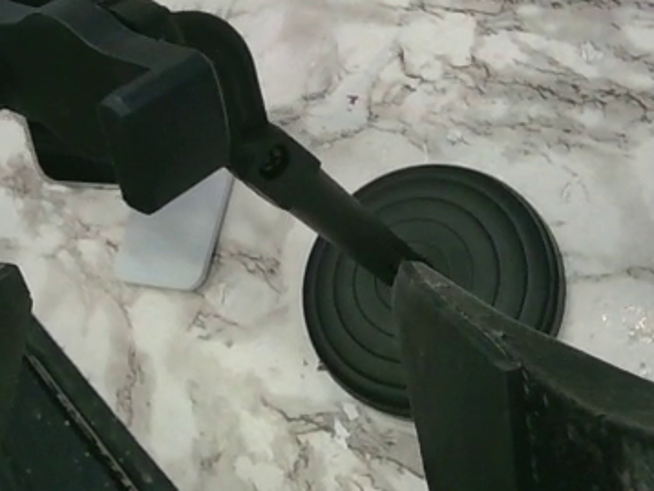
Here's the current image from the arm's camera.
Give the 3D distance separating the point at (x=0, y=395) and the point at (x=77, y=252). Use millimeters. A rough figure will do. -> 323 mm
Need the camera-distance difference: the point at (x=150, y=121) minus the point at (x=574, y=365). Use millimeters. A rough figure will do. -> 29 mm
Not the pixel distance, the real one: how far is the point at (x=150, y=121) from the point at (x=574, y=365) (millimeters)? A rough figure will do. -> 76 mm
How far into the scene is the point at (x=77, y=252), counting from the camera (millimeters)? A rough figure will do. -> 435 mm
Depth estimate for the point at (x=561, y=216), please. Use millimeters. A rough figure will do. -> 310 mm
